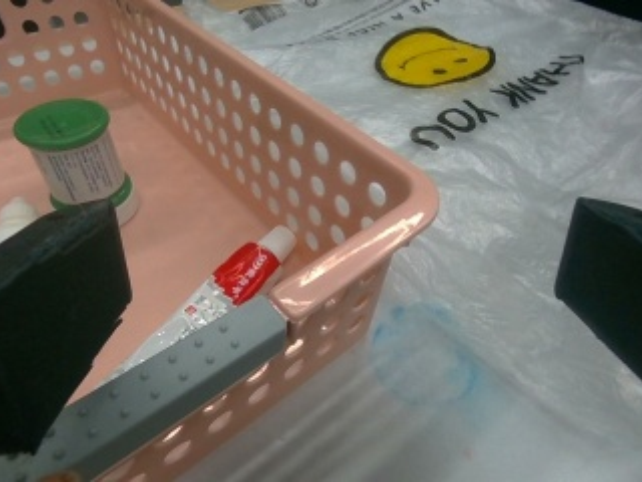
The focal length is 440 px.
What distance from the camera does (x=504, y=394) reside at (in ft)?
0.580

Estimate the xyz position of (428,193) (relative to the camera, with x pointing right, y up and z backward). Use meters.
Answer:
(0.032, 0.014, -0.132)

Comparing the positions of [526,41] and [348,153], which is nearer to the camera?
[348,153]

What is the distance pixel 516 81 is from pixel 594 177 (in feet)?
0.410

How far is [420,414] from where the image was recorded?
0.557 feet

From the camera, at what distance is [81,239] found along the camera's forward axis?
0.232ft

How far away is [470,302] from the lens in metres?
0.208

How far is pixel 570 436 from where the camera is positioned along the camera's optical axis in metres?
0.166

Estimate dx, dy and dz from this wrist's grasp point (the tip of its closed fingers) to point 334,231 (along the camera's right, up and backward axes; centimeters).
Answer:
(0.1, -0.1, -7.2)

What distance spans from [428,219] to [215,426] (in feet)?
0.314

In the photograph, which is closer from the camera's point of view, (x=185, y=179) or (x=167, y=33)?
(x=167, y=33)

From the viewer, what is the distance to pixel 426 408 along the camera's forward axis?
6.75 inches

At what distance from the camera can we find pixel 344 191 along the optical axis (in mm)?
165

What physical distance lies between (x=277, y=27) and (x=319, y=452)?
0.372 metres

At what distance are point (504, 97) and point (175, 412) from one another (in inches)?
13.47

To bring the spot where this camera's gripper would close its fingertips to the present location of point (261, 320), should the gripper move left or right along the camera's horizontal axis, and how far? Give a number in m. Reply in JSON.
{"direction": "left", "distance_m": 0.018}

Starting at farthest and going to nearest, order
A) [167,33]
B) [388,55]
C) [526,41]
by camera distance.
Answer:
[526,41], [388,55], [167,33]

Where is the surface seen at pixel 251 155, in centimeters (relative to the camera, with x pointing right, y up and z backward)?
(-3.3, 4.1, -20.8)

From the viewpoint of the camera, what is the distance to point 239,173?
229 millimetres

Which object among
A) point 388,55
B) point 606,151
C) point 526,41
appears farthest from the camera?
point 526,41

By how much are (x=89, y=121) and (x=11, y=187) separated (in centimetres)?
8.8

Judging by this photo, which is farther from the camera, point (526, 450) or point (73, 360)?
point (526, 450)

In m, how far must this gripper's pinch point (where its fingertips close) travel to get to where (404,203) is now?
0.029

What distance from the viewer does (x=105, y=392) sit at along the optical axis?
84 millimetres

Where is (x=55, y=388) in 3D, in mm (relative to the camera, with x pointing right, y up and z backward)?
(-38, -21, -62)

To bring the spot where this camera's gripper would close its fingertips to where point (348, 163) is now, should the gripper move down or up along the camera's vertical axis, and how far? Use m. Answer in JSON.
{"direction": "up", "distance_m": 0.023}

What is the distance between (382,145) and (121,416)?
0.110 meters
